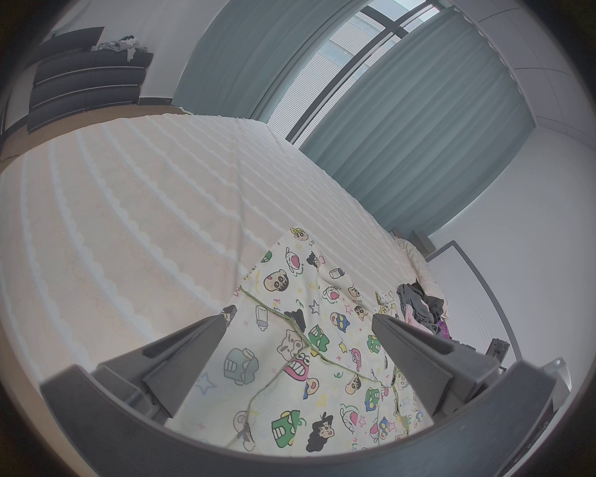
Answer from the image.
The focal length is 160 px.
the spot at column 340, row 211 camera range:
0.756 meters
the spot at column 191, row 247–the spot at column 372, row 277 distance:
0.547 meters
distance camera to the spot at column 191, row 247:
0.213 meters
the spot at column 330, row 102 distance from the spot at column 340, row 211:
1.140 meters
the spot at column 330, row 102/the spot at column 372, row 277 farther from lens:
the spot at column 330, row 102
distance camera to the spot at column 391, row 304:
0.457 meters
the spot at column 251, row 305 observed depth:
0.217 meters
